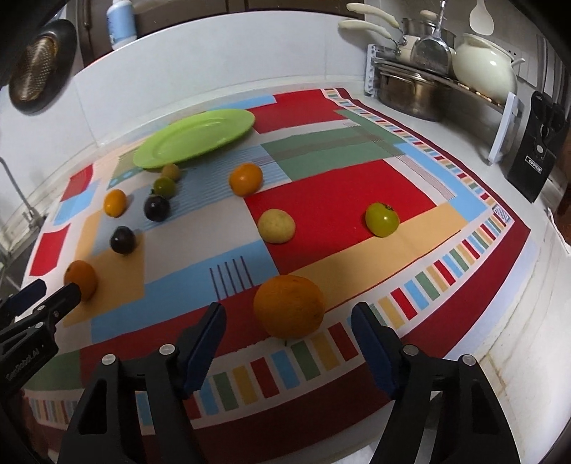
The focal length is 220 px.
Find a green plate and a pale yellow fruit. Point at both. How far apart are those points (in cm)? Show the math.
Green plate: at (203, 132), depth ≈ 33.6 cm
Pale yellow fruit: at (276, 226), depth ≈ 16.5 cm
Difference in the image plane ≈ 23.7 cm
Depth difference = 33.6 − 16.5 = 17.1 cm
Total distance = √(difference in the image plane² + depth difference²) = √(23.7² + 17.1²) = 29.2 cm
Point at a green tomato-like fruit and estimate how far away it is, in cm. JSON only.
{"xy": [381, 220], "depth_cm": 16.3}
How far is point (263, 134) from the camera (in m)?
0.316
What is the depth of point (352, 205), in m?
0.203
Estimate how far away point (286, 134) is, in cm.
30.9
